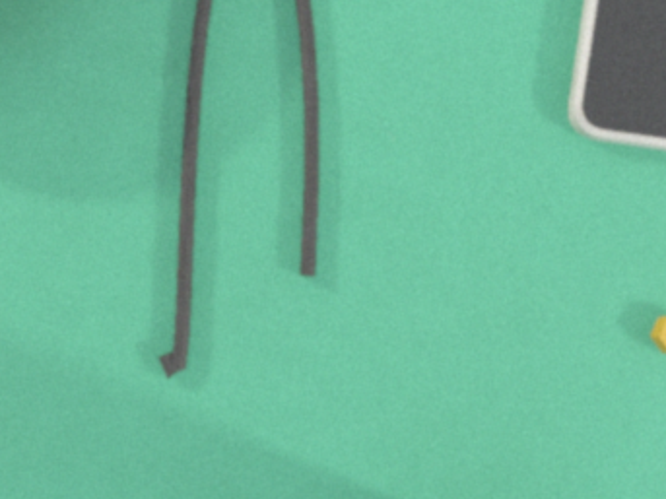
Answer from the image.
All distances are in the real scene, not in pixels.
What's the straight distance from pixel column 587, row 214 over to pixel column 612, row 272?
2.3 cm

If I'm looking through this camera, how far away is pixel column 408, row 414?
25.8 cm

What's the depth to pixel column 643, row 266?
26.7 cm

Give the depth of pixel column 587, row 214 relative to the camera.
26.7 cm

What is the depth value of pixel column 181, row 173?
25.2 cm

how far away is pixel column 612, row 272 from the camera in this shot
26.6 cm

